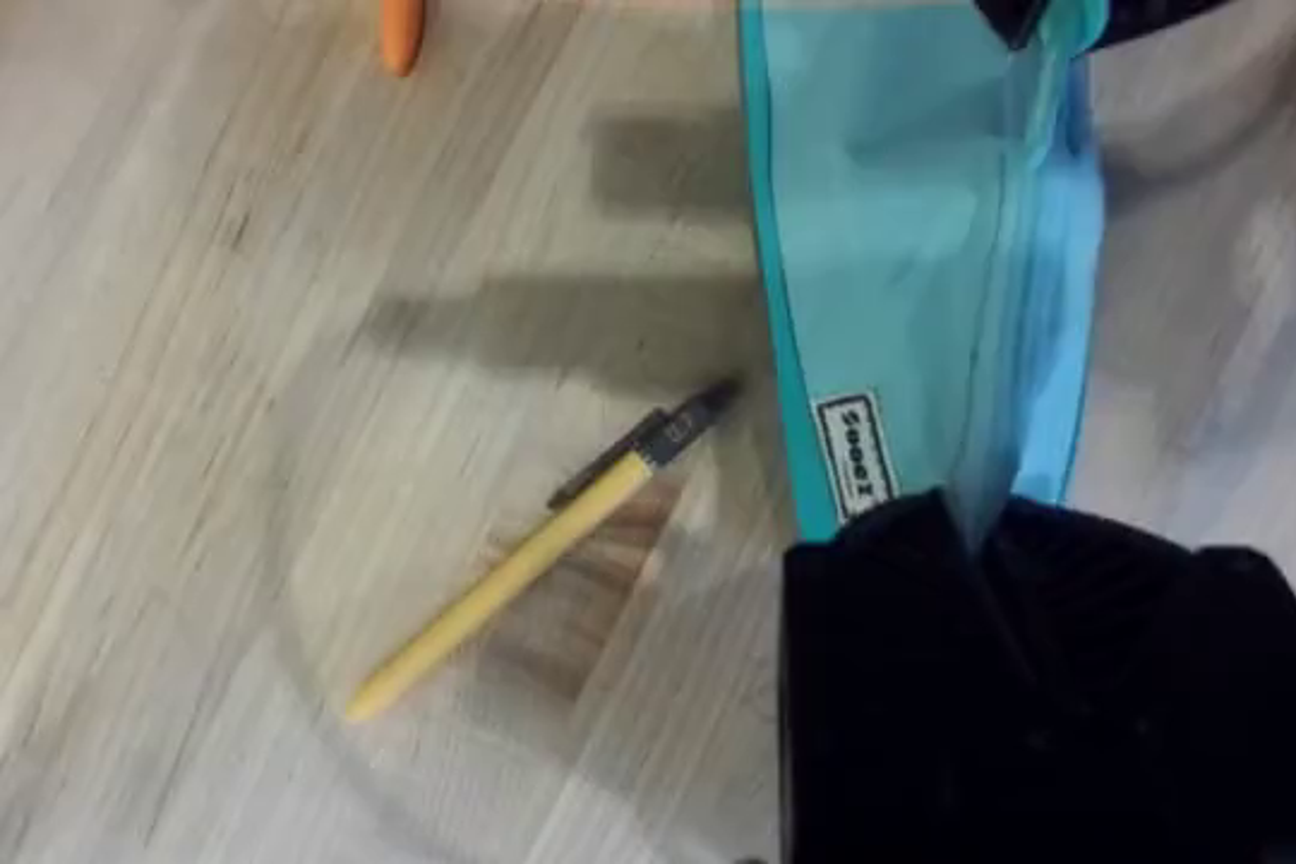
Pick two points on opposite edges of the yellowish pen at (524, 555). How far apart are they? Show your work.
Actual size ≈ 14.4 cm
Opposite edges: (347, 715), (717, 384)
Size in the image = √((717 − 347)² + (715 − 384)²) = 496 px
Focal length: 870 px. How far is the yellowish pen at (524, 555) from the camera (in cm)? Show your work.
Distance = focal length × actual size / size in the image = 870 × 14.4 / 496 = 25.3 cm
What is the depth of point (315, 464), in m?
0.254
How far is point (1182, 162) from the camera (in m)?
0.277
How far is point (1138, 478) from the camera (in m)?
0.279
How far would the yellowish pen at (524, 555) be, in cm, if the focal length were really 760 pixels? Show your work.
Distance = focal length × actual size / size in the image = 760 × 14.4 / 496 = 22.1 cm
